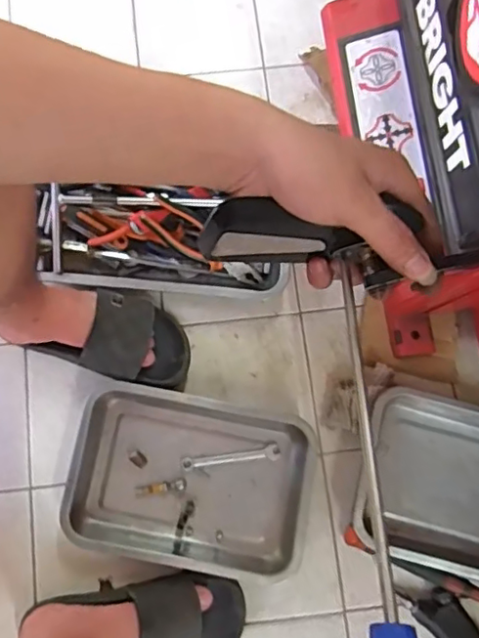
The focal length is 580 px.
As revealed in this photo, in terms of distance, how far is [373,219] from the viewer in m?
0.314

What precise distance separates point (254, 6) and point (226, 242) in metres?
0.731

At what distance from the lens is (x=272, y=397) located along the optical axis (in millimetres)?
818

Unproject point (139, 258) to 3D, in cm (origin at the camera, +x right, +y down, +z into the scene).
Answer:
(-14.7, -8.9, 83.2)

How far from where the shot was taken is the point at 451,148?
0.560 m

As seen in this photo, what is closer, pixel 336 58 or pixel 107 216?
pixel 336 58

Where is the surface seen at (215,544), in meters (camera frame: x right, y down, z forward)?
(-0.034, 0.302, 0.793)

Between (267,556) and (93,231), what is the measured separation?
50.4 cm

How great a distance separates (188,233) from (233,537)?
426mm

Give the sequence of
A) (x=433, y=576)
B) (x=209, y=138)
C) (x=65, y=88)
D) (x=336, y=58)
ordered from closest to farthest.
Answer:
(x=65, y=88), (x=209, y=138), (x=336, y=58), (x=433, y=576)

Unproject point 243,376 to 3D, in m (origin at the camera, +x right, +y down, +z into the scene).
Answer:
(0.005, 0.081, 0.831)

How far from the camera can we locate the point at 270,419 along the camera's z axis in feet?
2.643

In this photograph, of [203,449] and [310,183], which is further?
[203,449]

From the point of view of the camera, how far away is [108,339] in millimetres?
747

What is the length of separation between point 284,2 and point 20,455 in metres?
0.836

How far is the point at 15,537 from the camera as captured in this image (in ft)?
2.558

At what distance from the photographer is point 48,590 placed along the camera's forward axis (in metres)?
0.767

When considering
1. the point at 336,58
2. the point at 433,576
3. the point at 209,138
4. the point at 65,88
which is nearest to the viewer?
the point at 65,88

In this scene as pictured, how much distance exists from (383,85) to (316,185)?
40.5 cm

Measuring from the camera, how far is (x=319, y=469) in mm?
817

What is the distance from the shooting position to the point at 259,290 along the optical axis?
2.720 feet

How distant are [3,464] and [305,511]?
1.359 ft
